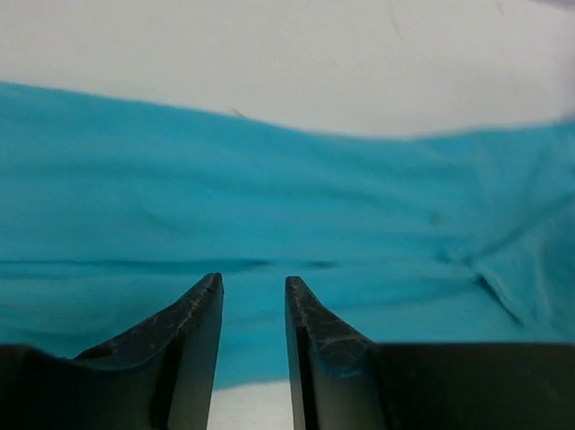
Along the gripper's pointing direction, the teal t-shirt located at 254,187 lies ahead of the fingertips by 111 mm.
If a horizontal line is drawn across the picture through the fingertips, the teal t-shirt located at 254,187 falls above it.
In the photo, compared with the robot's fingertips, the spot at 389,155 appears higher.
